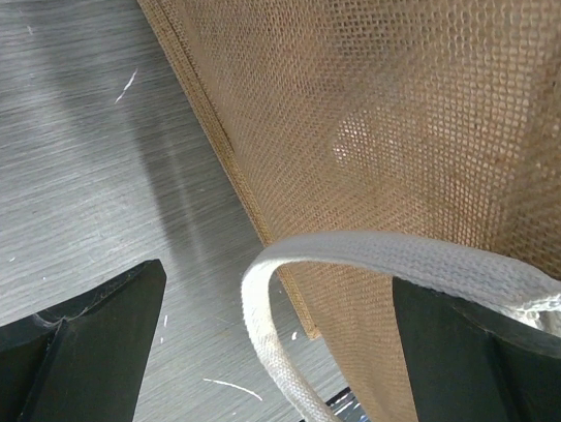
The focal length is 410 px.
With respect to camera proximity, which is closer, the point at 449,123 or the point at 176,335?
the point at 449,123

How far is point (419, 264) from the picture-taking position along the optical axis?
109 millimetres

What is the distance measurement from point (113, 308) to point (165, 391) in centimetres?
26.4

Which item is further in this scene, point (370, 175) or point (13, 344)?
point (370, 175)

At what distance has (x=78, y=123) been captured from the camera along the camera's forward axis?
24.5cm

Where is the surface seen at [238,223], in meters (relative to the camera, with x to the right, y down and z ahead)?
(-0.034, 0.011, 0.327)

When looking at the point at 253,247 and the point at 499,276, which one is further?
the point at 253,247

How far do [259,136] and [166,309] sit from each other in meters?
0.17

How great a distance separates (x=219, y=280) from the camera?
0.33m

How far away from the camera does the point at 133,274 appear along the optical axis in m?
0.13

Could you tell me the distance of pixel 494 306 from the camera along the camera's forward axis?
96 mm

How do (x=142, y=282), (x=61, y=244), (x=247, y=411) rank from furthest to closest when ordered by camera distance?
(x=247, y=411)
(x=61, y=244)
(x=142, y=282)

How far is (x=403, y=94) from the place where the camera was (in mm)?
120

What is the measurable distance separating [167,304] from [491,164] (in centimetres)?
26.5

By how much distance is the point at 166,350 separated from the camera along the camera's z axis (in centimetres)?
32.1

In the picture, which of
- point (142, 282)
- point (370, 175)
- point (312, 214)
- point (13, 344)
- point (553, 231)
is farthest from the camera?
point (312, 214)

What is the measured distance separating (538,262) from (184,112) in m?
0.24

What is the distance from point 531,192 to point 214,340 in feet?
0.98

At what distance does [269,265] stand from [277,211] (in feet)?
0.26

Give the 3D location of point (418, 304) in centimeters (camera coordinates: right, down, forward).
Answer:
(4.2, 2.8, 12.0)

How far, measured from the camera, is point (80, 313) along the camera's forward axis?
0.09 metres

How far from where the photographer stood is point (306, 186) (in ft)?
0.64

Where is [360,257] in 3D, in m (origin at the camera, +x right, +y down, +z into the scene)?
(0.024, 0.014, 0.124)
